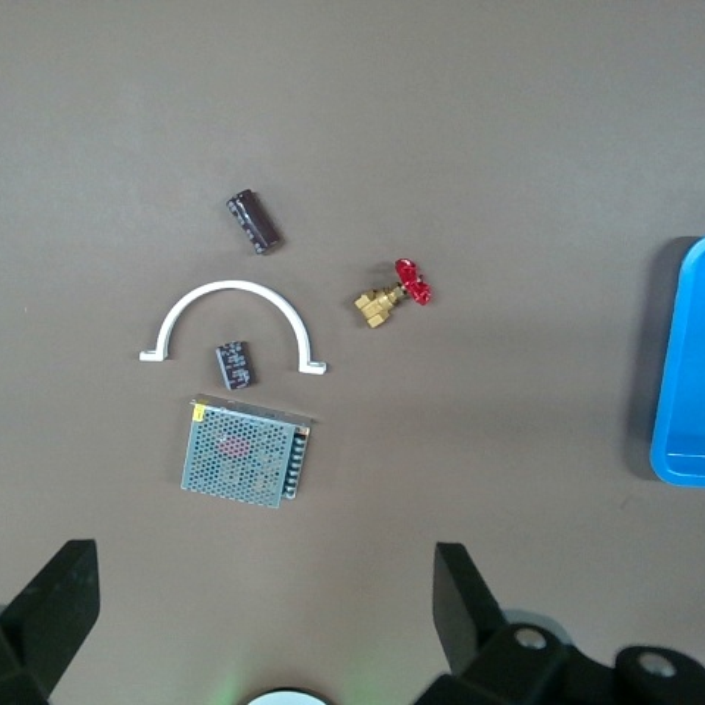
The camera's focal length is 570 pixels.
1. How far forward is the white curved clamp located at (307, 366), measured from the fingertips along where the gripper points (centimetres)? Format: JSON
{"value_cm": 44.0}
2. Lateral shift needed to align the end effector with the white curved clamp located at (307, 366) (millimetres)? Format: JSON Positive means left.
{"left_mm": -16}
